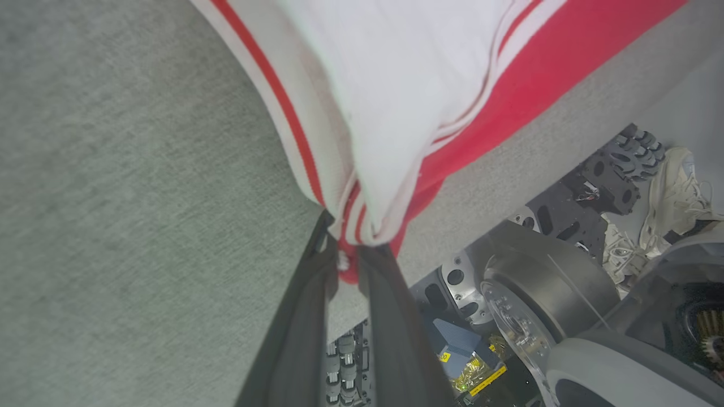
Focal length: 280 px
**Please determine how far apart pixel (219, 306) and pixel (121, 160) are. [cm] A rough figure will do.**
Just about 7 centimeters.

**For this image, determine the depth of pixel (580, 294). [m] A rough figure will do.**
Maybe 0.29 meters.

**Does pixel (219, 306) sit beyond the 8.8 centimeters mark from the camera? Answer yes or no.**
yes

